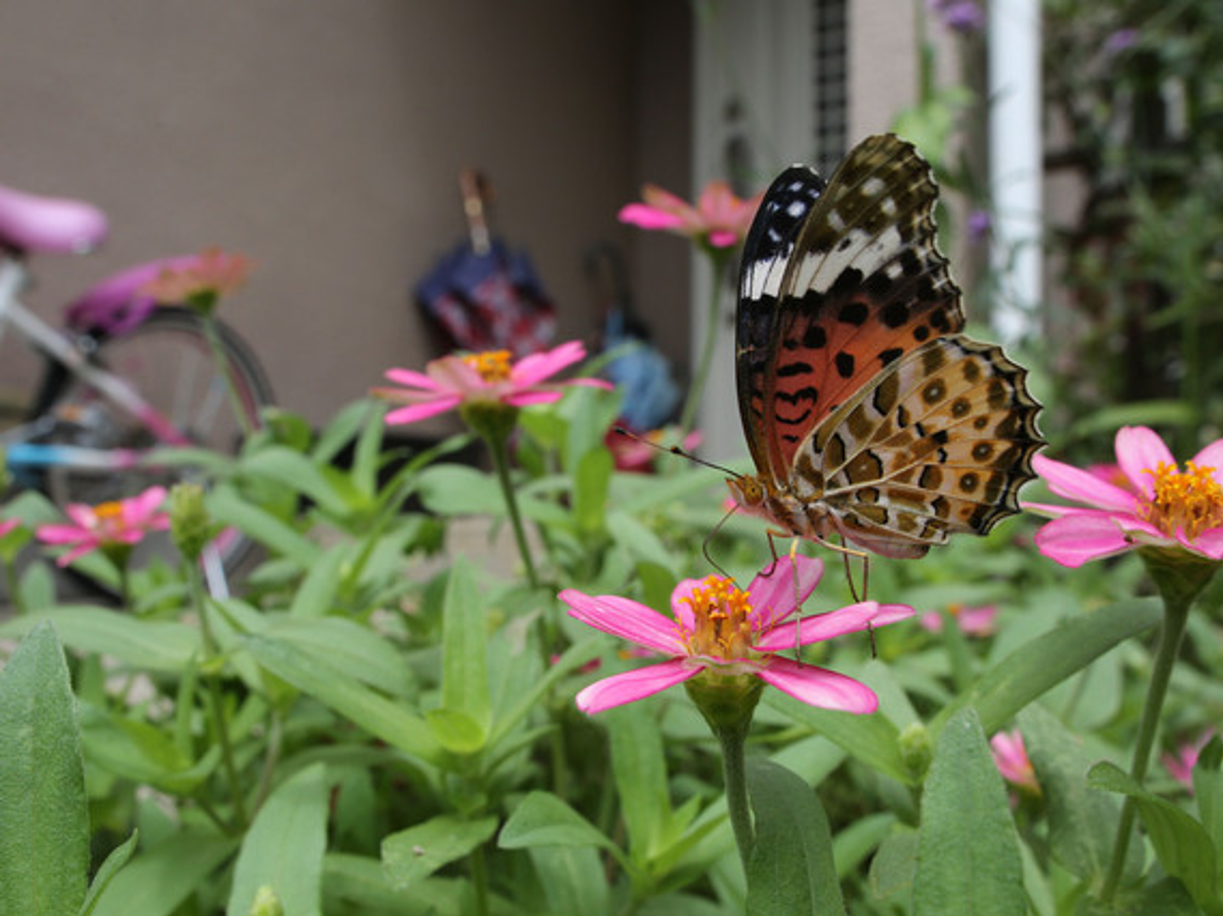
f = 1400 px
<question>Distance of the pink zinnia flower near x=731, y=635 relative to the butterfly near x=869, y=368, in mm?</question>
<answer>Approximately 44 mm.</answer>
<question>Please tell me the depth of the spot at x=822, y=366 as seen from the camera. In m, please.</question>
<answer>0.169 m, roughly.</answer>
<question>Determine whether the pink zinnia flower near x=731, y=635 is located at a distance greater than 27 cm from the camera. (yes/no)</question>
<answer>no</answer>
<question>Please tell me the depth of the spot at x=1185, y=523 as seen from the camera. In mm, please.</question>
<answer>Estimated at 153 mm.</answer>
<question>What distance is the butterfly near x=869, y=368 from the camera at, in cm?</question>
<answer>Estimated at 16.9 cm.</answer>
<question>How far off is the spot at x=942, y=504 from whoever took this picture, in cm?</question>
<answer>Approximately 17.0 cm.</answer>
